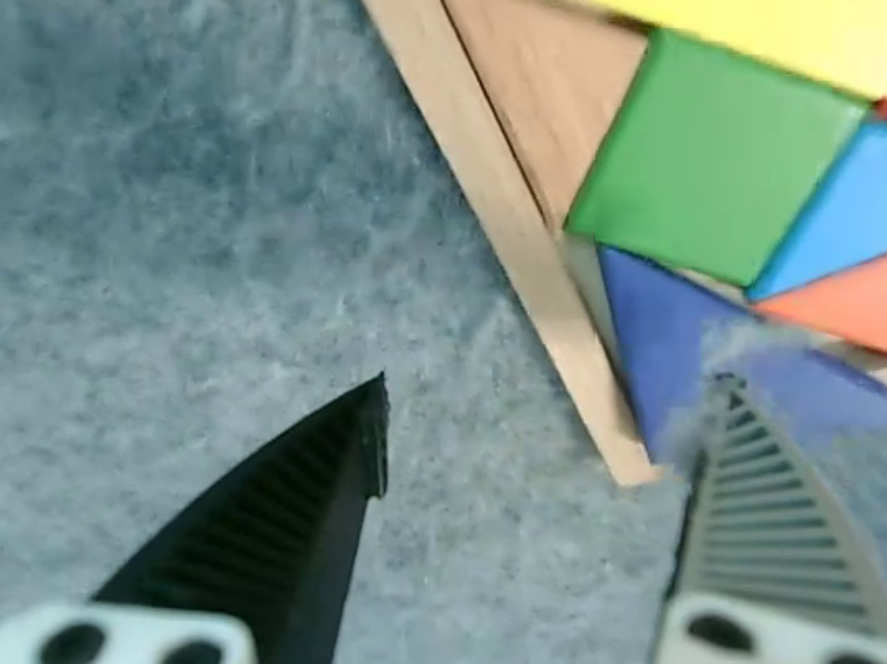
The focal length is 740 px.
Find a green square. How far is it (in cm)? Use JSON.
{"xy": [708, 150], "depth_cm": 11.8}
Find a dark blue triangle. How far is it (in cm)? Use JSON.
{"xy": [666, 343], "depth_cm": 13.1}
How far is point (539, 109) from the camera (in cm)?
11.8
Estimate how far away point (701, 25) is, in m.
0.109
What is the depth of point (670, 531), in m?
0.176
